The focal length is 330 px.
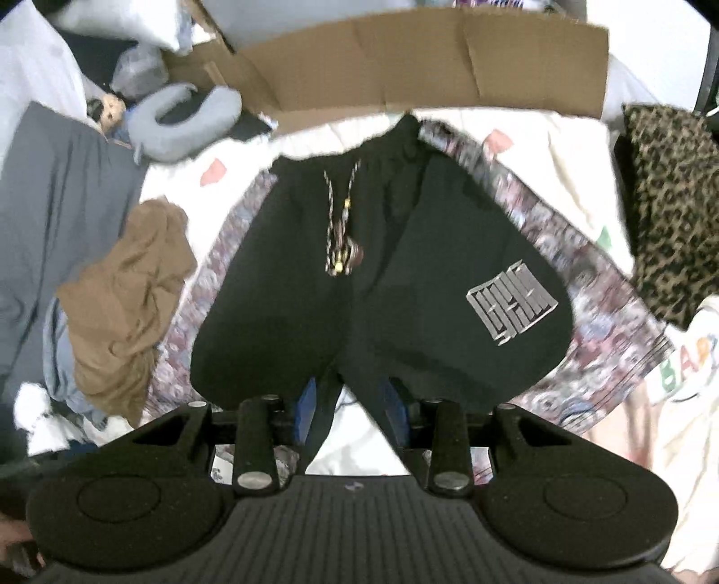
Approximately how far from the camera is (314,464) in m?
0.383

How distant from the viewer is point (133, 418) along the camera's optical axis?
50.1cm

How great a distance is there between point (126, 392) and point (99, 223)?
42.7 cm

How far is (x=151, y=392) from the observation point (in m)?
0.505

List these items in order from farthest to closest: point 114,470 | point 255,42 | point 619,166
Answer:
point 255,42 > point 619,166 > point 114,470

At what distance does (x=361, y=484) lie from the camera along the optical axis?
0.187 ft

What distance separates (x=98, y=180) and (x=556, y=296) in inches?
36.89

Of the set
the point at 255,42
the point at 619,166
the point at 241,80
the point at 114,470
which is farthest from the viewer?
the point at 241,80

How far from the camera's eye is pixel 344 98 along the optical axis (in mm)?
663

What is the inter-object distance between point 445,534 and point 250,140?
826 mm

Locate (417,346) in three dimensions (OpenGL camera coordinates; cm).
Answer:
(7.3, -4.8, -38.4)

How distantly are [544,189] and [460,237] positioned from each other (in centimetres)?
16.0

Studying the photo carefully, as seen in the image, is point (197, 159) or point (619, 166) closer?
point (619, 166)

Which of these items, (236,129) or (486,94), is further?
(236,129)

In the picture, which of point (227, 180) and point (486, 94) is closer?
point (486, 94)

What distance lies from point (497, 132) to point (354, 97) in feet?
1.133

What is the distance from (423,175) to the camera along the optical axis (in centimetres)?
47.7

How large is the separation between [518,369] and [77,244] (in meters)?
0.901

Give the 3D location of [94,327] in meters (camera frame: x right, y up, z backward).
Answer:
(-0.495, -0.041, -0.491)

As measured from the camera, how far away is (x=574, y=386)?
0.999ft

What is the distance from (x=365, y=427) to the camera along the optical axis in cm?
37.7

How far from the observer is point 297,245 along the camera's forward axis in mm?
514

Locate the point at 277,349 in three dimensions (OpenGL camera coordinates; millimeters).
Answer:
(-107, -61, -452)
